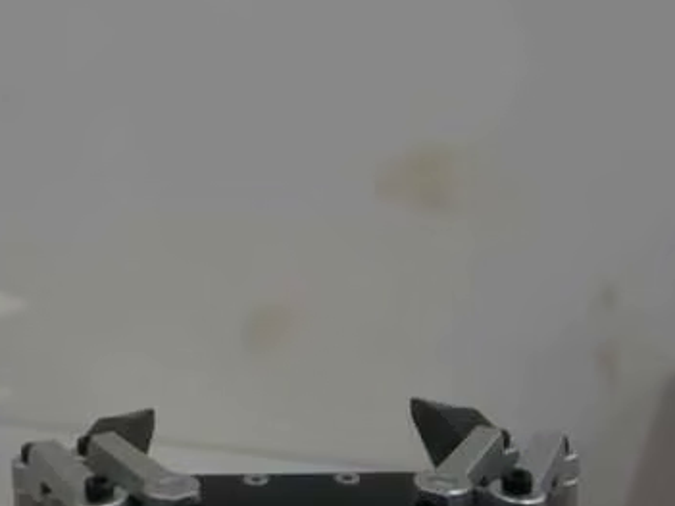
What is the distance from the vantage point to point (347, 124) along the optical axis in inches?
26.87

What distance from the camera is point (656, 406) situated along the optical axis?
2.405 feet

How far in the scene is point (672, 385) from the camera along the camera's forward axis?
0.733 meters

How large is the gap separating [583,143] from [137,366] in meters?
0.536

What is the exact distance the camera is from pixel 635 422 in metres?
0.733

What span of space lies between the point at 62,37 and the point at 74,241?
22.1 centimetres

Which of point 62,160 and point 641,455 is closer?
point 62,160

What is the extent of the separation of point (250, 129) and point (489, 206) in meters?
0.266

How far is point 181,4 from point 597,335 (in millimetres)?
567

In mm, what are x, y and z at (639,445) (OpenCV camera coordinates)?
(328, 212, 735)

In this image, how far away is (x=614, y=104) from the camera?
704 millimetres

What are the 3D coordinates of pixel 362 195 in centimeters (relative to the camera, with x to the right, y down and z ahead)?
(2.4, -6.1, 68.8)

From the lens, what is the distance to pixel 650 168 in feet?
2.343

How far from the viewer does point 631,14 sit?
69.8cm

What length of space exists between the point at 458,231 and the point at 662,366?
0.879ft

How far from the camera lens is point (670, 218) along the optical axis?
720mm

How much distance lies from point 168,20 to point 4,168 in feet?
0.798

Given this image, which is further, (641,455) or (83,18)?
(641,455)

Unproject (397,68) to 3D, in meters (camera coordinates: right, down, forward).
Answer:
(0.060, -0.193, 0.683)

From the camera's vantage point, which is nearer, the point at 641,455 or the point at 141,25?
the point at 141,25

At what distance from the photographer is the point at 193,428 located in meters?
0.691
